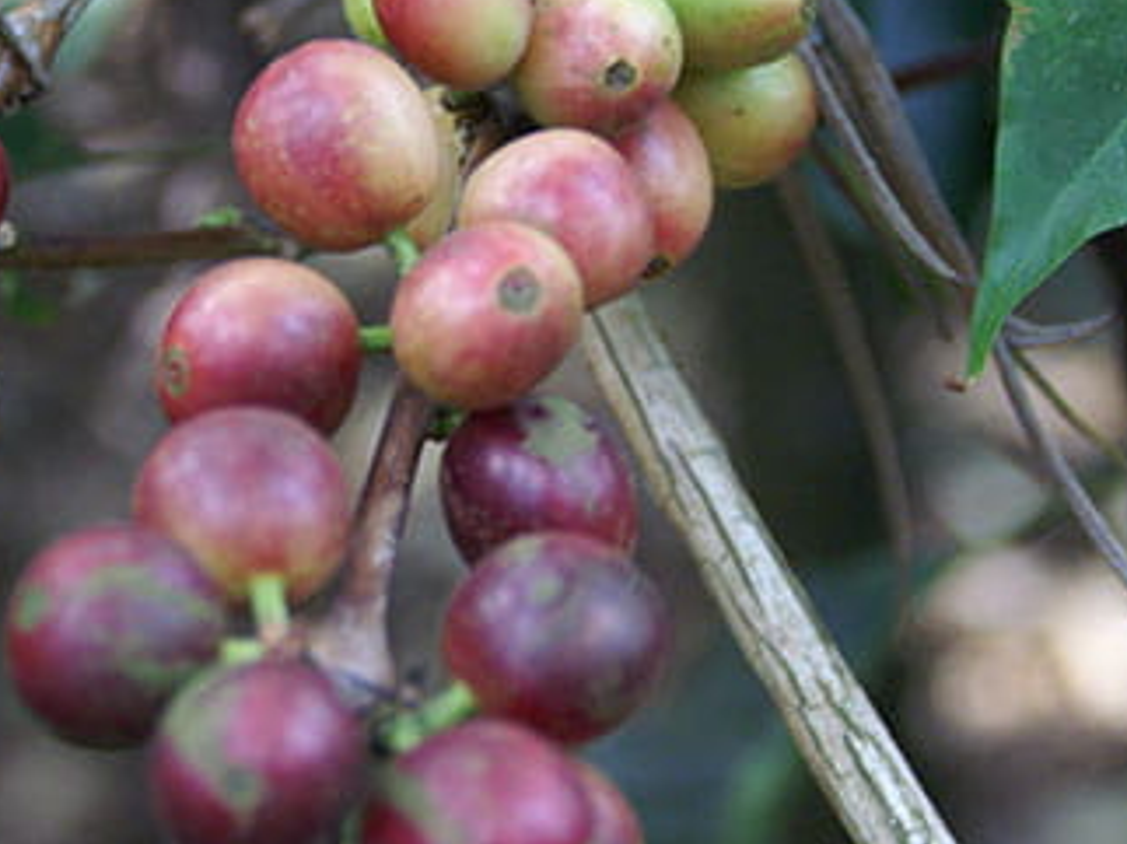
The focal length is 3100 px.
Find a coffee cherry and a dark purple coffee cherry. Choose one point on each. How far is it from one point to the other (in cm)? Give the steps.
Coffee cherry: at (474, 835), depth ≈ 18.5 cm
Dark purple coffee cherry: at (110, 632), depth ≈ 19.2 cm
Gap in the image plane ≈ 2.5 cm
Depth gap = 19.2 - 18.5 = 0.7 cm
Total distance = sqrt(gap in the image plane^2 + depth gap^2) = sqrt(2.5^2 + 0.7^2) = 2.6 cm
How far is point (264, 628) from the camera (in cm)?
19.6
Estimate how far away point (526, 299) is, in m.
0.21
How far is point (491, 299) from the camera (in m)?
0.20
